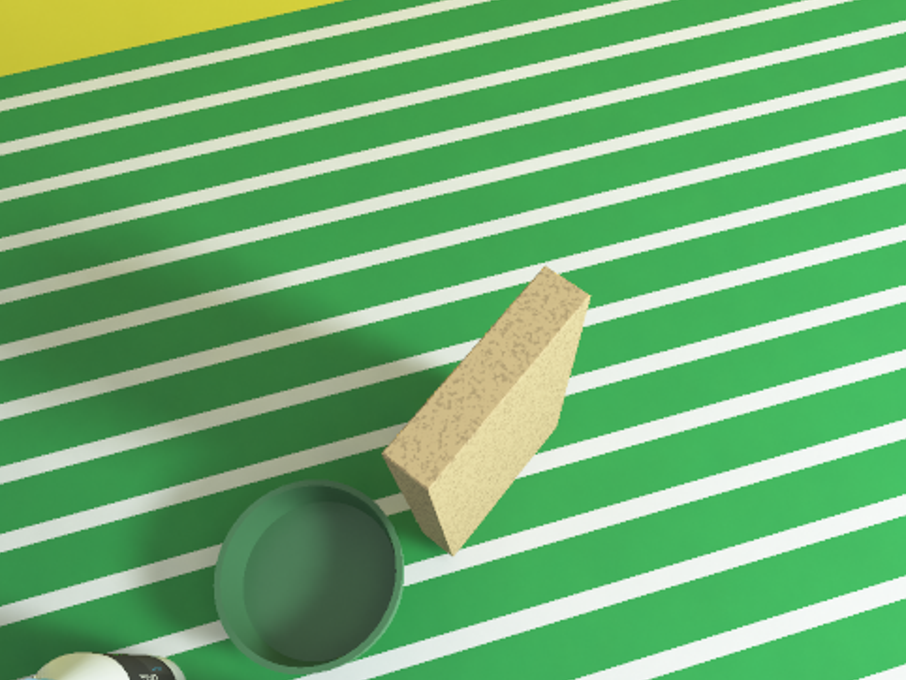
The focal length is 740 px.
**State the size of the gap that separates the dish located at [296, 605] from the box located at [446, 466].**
~1.5 centimeters

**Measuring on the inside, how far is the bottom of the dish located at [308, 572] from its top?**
~3.4 centimeters

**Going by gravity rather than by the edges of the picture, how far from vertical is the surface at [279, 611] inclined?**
~90°

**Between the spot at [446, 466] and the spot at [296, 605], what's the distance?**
~23.0 centimeters

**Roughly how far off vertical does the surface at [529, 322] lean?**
~90°

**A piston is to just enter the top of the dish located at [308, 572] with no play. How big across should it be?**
~10.9 centimeters

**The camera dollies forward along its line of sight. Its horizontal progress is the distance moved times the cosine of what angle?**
~66°

